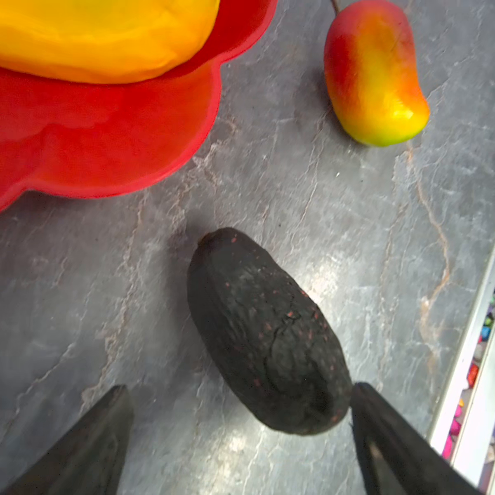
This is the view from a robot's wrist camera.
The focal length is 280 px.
Suppose the mango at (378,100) gets packed so it sits right over the dark bumpy avocado. In the photo, does the mango move left or right?
left
To carry the mango over to the dark bumpy avocado, should the arm head toward the left side of the frame?
yes
If the dark bumpy avocado and the mango were towed in a line straight toward the camera, would the mango be in front?
no
If the true camera distance of the mango were mistakenly recorded as the distance of the dark bumpy avocado, would the recorded value for the dark bumpy avocado be too low or too high?
too high
